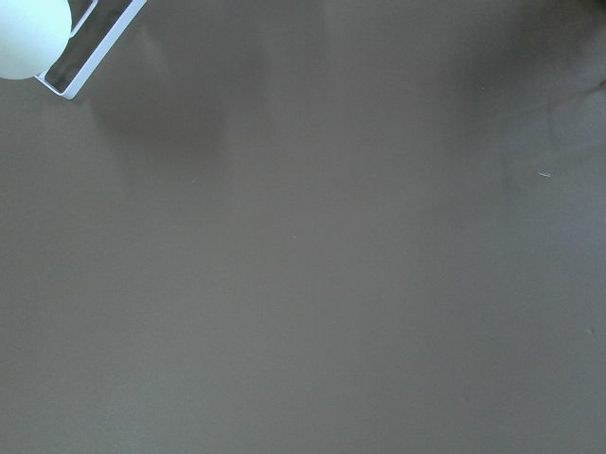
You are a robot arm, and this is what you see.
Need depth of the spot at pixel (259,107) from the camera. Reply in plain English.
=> Around 37.7 cm.
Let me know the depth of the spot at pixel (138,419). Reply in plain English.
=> Roughly 38.6 cm from the viewpoint.
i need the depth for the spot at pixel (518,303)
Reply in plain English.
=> 37.8 cm from the camera.
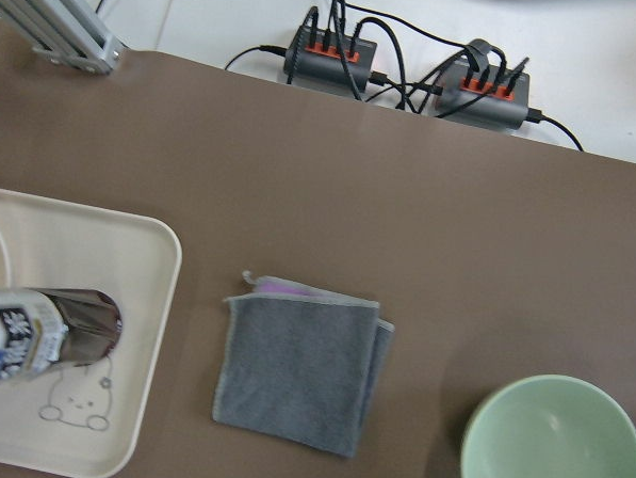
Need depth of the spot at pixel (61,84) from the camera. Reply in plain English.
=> Around 44.2 cm.
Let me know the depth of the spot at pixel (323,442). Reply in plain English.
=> Roughly 40.9 cm from the viewpoint.
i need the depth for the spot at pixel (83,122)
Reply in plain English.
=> 43.8 cm from the camera.
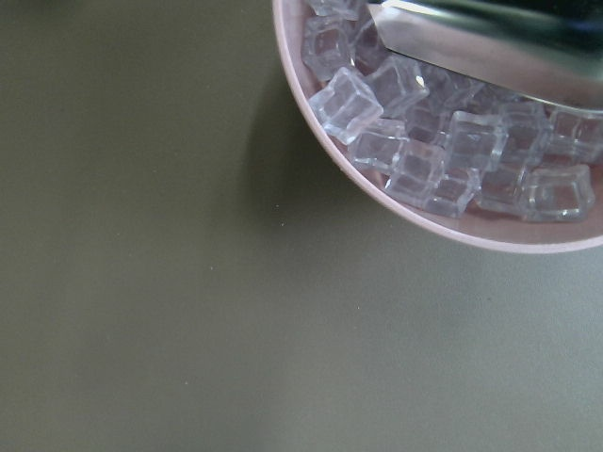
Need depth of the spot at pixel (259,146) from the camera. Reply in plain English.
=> Around 26.2 cm.
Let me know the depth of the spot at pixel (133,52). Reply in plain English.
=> Roughly 26.2 cm from the viewpoint.
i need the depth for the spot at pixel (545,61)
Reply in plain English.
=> 17.7 cm from the camera.
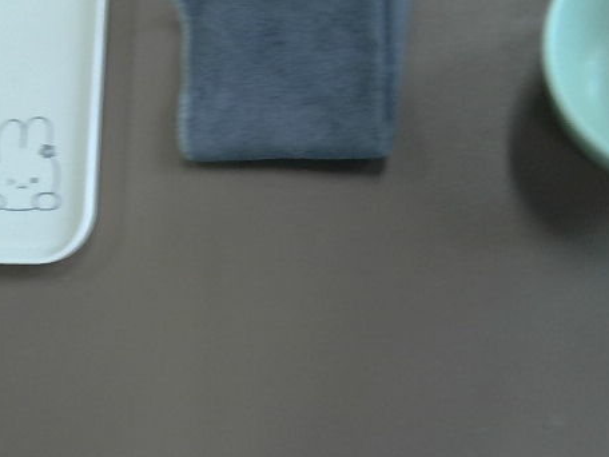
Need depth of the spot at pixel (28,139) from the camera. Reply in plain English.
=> Around 38.2 cm.
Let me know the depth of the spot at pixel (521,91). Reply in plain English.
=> Roughly 34.2 cm from the viewpoint.
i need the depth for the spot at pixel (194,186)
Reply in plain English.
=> 36.0 cm from the camera.
